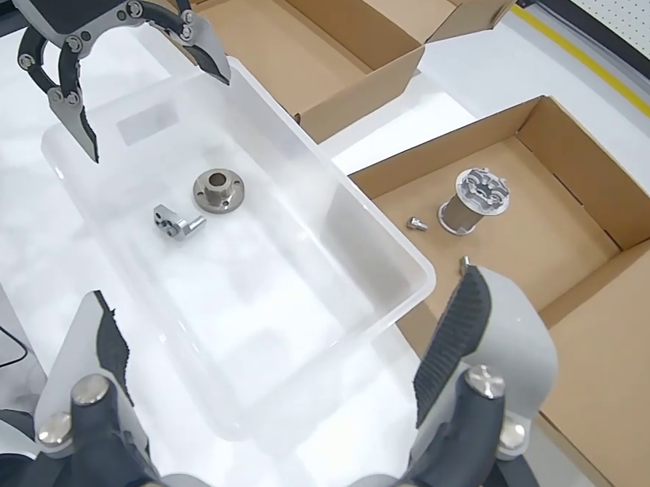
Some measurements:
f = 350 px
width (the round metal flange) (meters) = 0.06
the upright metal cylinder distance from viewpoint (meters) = 0.35
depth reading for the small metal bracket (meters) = 0.35
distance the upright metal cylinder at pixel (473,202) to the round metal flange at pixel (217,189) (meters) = 0.26
